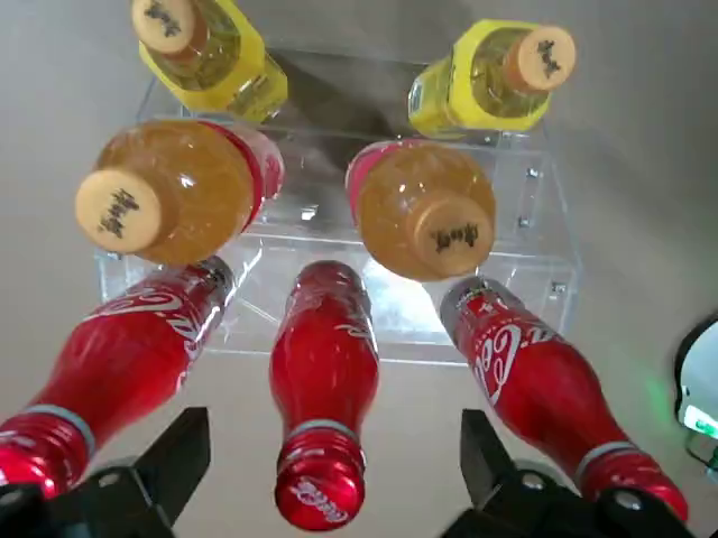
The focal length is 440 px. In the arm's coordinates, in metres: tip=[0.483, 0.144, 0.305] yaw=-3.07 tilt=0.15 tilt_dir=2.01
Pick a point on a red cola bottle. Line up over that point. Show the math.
Red cola bottle: pixel (542, 387)
Spot straight below the gripper: (337, 416)
Offset right in the image ≈ 0.090 m
Offset up in the image ≈ -0.008 m (as if seen from straight overhead; perspective puts the point's pixel above the landing spot)
Image right, in the arm's axes = (cos(yaw), sin(yaw)) = (cos(-3.07), sin(-3.07)) = (-0.997, -0.072)
Image up, in the arm's axes = (-sin(yaw), cos(yaw)) = (0.072, -0.997)
Move = offset right × image right + offset up × image up = 0.090 × (-0.997, -0.072) + (-0.008) × (0.072, -0.997) = (-0.090, 0.001) m
New position = tip + move = (0.483, 0.144) + (-0.090, 0.001) = (0.393, 0.145) m
Distance to move = √((-0.090)² + 0.001²) = 0.090 m
Lined up before moving (within 0.02 m)? 0.090 ≥ 0.02, so no
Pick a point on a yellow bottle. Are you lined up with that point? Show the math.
Yellow bottle: pixel (497, 79)
Spot straight below the gripper: (337, 416)
Offset right in the image ≈ 0.087 m
Offset up in the image ≈ 0.129 m
Image right, in the arm's axes = (cos(yaw), sin(yaw)) = (cos(-3.07), sin(-3.07)) = (-0.997, -0.072)
Image up, in the arm's axes = (-sin(yaw), cos(yaw)) = (0.072, -0.997)
Move = offset right × image right + offset up × image up = 0.087 × (-0.997, -0.072) + 0.129 × (0.072, -0.997) = (-0.077, -0.135) m
New position = tip + move = (0.483, 0.144) + (-0.077, -0.135) = (0.406, 0.009) m
Distance to move = √((-0.077)² + (-0.135)²) = 0.155 m
Lined up (within 0.02 m)? 0.155 ≥ 0.02, so no
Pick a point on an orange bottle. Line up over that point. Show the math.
Orange bottle: pixel (422, 204)
Spot straight below the gripper: (337, 416)
Offset right in the image ≈ 0.032 m
Offset up in the image ≈ 0.073 m
Image right, in the arm's axes = (cos(yaw), sin(yaw)) = (cos(-3.07), sin(-3.07)) = (-0.997, -0.072)
Image up, in the arm's axes = (-sin(yaw), cos(yaw)) = (0.072, -0.997)
Move = offset right × image right + offset up × image up = 0.032 × (-0.997, -0.072) + 0.073 × (0.072, -0.997) = (-0.027, -0.075) m
New position = tip + move = (0.483, 0.144) + (-0.027, -0.075) = (0.456, 0.069) m
Distance to move = √((-0.027)² + (-0.075)²) = 0.080 m
Lined up before moving (within 0.02 m)? 0.080 ≥ 0.02, so no
